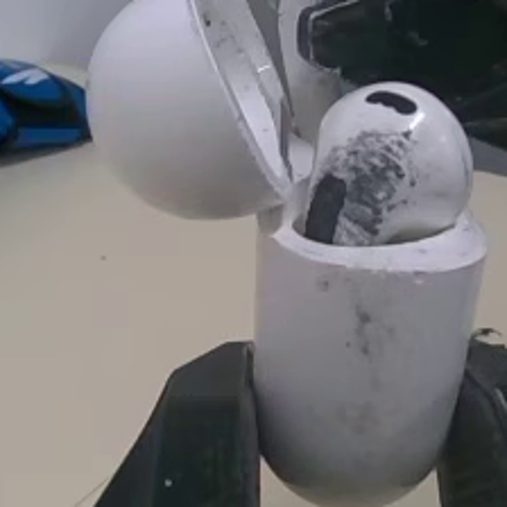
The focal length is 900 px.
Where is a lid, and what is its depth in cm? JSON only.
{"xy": [184, 91], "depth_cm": 7.4}
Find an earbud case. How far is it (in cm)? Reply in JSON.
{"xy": [370, 340], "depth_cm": 7.3}
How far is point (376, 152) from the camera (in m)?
0.07
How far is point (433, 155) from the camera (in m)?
0.07
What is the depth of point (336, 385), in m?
0.08
